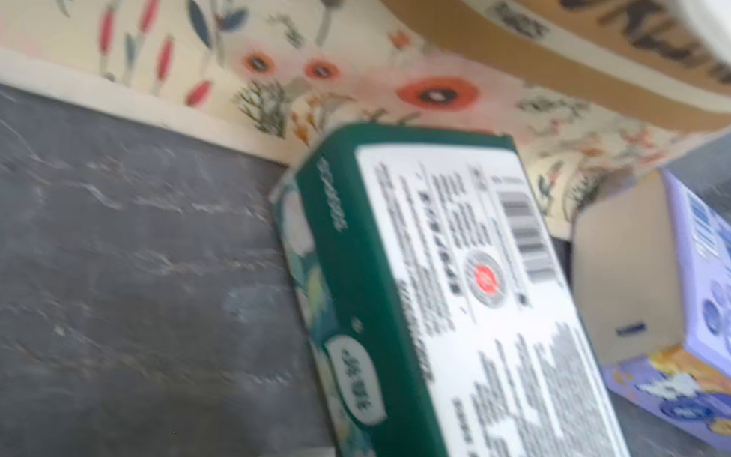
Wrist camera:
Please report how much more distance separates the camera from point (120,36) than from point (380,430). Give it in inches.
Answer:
1.4 inches
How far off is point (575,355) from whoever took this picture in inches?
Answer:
6.8 inches
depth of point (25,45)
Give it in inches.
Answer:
6.5 inches
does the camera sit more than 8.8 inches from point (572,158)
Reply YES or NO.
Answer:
YES
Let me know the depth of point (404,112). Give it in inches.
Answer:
8.5 inches
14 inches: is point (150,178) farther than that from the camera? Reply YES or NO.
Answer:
NO
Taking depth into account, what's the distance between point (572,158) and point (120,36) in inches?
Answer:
8.7 inches
